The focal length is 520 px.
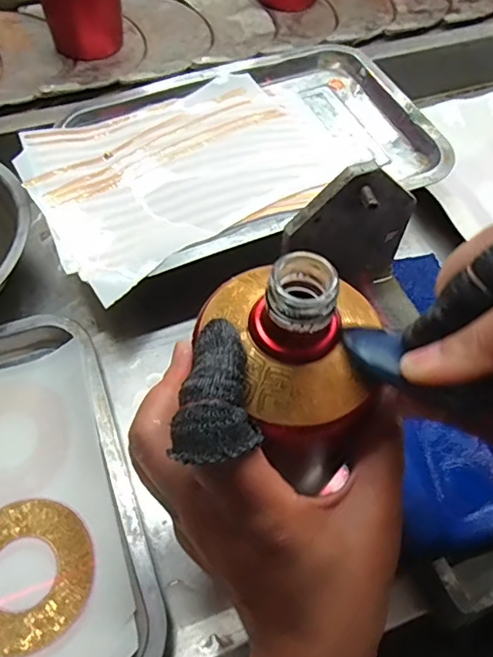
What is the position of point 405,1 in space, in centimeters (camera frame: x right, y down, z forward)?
(19.2, -39.5, 63.0)

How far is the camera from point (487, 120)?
535mm

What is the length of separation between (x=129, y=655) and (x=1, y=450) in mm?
155

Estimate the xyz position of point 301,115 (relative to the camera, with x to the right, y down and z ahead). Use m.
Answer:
(0.050, -0.195, 0.476)

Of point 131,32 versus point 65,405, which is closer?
point 65,405

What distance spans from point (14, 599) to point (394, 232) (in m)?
0.35

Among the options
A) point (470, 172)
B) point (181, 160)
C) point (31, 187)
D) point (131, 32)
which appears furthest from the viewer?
point (131, 32)

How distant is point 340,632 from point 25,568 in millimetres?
210

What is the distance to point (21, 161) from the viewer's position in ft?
1.33

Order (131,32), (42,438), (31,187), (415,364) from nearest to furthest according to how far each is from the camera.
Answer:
(415,364)
(42,438)
(31,187)
(131,32)

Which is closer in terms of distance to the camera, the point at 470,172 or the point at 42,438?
the point at 42,438

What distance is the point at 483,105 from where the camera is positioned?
21.28 inches

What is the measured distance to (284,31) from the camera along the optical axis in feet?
1.95

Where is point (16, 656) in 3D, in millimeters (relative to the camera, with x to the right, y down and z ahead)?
(-127, 181, 286)

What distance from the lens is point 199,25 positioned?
598mm

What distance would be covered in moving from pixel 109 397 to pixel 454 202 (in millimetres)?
336

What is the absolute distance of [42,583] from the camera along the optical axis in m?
0.31

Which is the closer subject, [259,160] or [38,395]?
[38,395]

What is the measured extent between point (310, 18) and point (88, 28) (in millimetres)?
254

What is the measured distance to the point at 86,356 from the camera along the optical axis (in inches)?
14.70

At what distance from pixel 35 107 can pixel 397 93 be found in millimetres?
337

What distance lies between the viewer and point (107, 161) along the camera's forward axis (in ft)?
1.43

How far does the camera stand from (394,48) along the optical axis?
1.916ft
